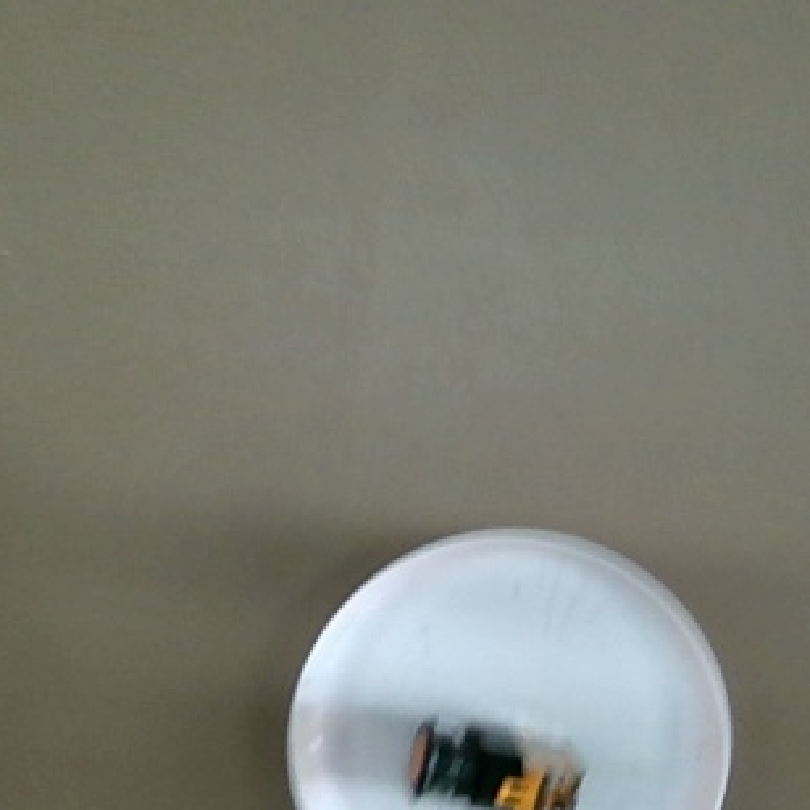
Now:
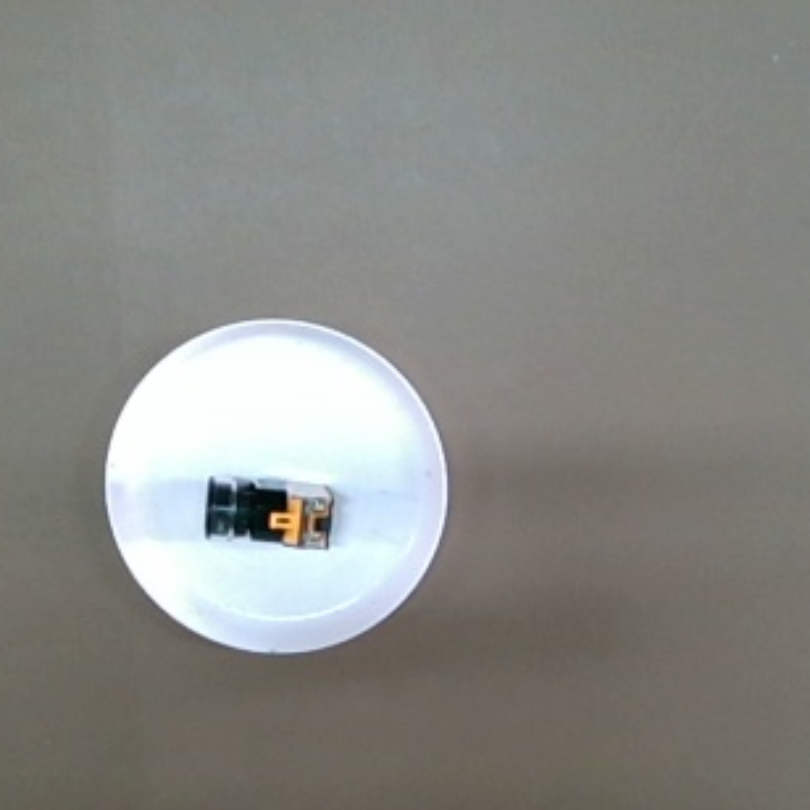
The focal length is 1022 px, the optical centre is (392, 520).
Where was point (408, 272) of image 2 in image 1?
[715, 494]
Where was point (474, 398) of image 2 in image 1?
[773, 661]
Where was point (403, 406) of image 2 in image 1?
[684, 657]
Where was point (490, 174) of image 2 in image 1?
out of view
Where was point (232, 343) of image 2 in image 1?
[483, 552]
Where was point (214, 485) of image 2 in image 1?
[433, 733]
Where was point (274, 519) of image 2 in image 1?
[505, 792]
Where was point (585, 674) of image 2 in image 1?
out of view
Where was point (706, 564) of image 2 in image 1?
out of view
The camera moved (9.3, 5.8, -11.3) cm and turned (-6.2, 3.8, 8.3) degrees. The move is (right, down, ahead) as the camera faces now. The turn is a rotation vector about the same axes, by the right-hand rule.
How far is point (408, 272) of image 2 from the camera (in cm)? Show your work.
Same point in image 1: (715, 494)
Lens distortion: small
Without the rotation = (715, 494) rotated by (6.2, -3.8, -8.3) degrees = (630, 343)
Shift in x = 630 - 408 = 222 px
Pixels from centre = 630 - 392 = 238 px
Depth = (focal length * move right - pixels from centre * move ahead) / shift = (1022 * 9.3 - 238 * (-11.3)) / 222 = (9504.6 - (-2689.4)) / 222 = 12194 / 222 = 54.9 cm
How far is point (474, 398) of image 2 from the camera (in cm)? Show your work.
Same point in image 1: (773, 661)
Lens distortion: small
Without the rotation = (773, 661) rotated by (6.2, -3.8, -8.3) degrees = (704, 498)
Shift in x = 704 - 474 = 230 px
Pixels from centre = 704 - 392 = 312 px
Depth = (focal length * move right - pixels from centre * move ahead) / shift = (1022 * 9.3 - 312 * (-11.3)) / 230 = (9504.6 - (-3525.6)) / 230 = 13030.2 / 230 = 56.7 cm
